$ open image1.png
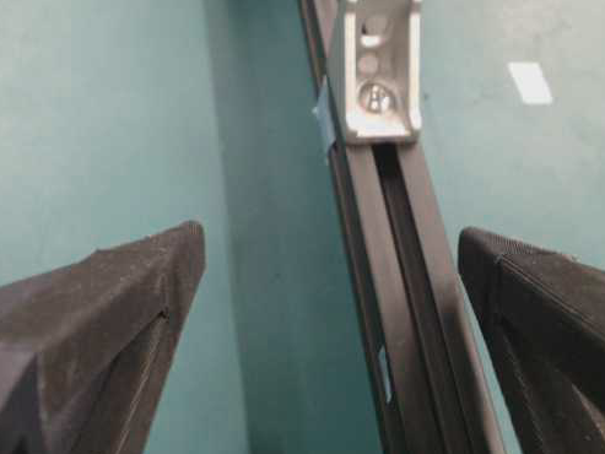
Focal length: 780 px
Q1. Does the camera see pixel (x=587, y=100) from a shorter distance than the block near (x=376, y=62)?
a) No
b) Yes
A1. a

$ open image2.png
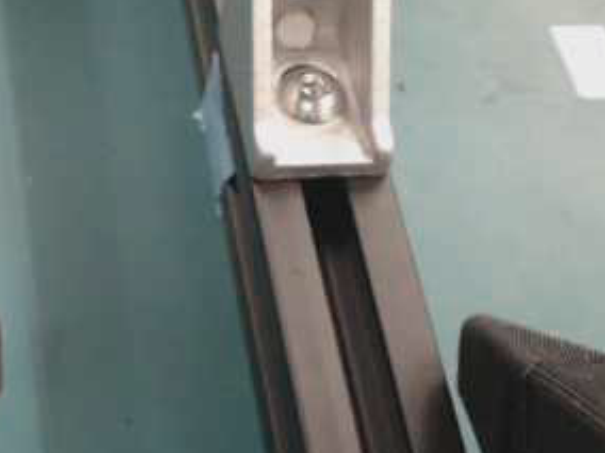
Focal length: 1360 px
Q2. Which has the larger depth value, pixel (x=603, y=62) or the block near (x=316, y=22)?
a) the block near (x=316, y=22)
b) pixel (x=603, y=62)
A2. b

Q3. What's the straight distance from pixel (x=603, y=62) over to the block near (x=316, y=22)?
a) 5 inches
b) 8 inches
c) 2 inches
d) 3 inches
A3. d

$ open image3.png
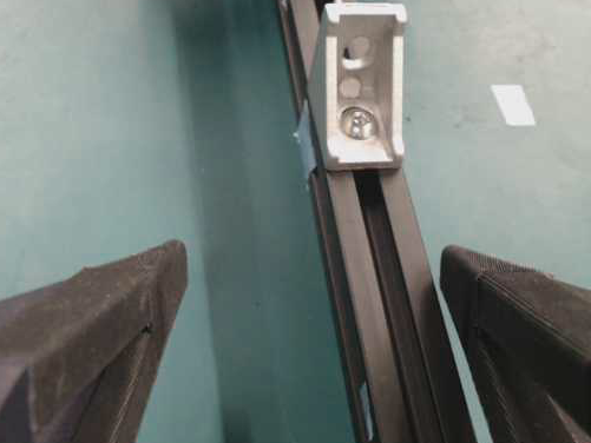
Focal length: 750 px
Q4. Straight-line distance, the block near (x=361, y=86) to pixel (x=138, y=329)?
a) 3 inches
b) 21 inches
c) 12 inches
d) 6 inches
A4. a

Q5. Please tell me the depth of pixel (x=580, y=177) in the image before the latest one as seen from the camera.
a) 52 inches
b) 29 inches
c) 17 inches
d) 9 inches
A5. d

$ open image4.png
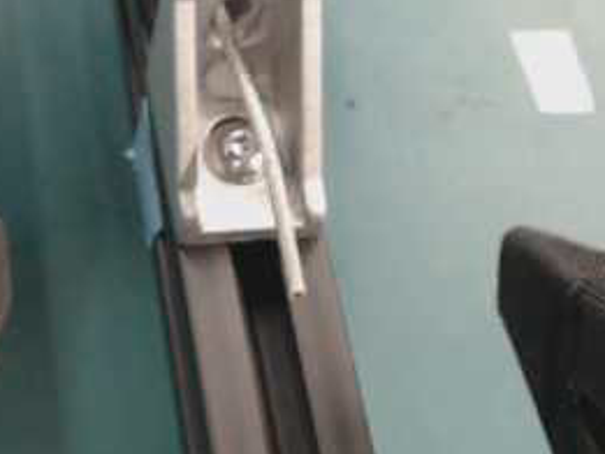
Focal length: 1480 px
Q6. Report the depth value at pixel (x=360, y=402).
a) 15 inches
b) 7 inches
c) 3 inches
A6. b

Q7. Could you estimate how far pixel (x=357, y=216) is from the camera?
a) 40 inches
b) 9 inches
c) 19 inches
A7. b

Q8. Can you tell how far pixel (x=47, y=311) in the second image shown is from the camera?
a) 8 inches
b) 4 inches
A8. a

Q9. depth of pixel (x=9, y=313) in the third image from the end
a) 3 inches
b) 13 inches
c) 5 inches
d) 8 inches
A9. d

